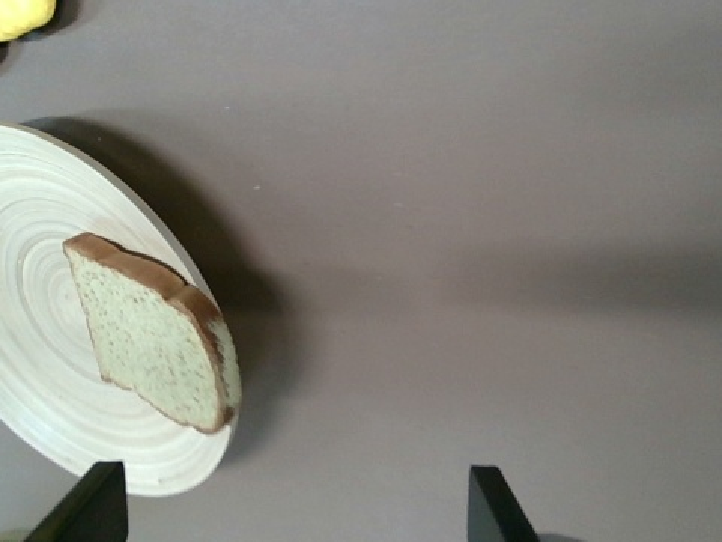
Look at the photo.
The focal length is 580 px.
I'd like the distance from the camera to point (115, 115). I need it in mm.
354
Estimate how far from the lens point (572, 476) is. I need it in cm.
34.6
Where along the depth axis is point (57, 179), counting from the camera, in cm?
35.4
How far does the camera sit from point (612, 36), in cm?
24.3
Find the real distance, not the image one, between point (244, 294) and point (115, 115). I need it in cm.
13.8
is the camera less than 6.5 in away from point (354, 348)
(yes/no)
No.
